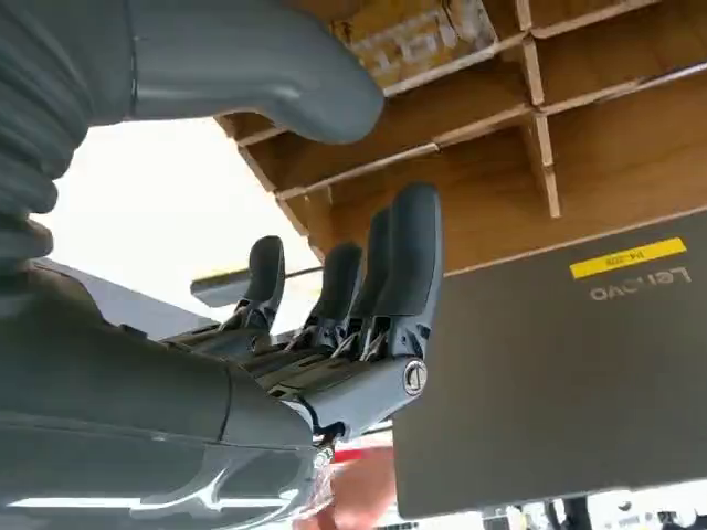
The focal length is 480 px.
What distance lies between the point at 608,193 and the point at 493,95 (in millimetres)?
69

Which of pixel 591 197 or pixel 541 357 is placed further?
pixel 541 357

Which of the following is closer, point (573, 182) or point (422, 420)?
point (573, 182)

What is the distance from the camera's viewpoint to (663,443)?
0.808 ft

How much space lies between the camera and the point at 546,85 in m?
0.163

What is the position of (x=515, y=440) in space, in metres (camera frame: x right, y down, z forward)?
(0.098, 0.106, 0.282)

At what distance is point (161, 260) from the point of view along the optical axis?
45.9 cm

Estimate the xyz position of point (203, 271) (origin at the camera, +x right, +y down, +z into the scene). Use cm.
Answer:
(-15.1, 0.6, 49.3)

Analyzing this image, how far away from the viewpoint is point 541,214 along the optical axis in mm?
200

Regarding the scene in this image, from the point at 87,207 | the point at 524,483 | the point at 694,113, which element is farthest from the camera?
the point at 87,207

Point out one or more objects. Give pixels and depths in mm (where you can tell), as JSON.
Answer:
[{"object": "card", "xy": [407, 40]}, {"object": "box", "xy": [630, 142], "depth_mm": 199}]

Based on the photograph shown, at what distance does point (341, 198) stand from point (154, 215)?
219 millimetres

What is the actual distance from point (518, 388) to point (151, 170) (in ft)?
0.959

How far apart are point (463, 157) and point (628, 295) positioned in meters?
0.166

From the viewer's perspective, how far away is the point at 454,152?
8.96 inches

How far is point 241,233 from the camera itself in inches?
17.32

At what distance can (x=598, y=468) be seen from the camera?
0.253m

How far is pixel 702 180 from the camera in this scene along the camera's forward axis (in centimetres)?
18.2
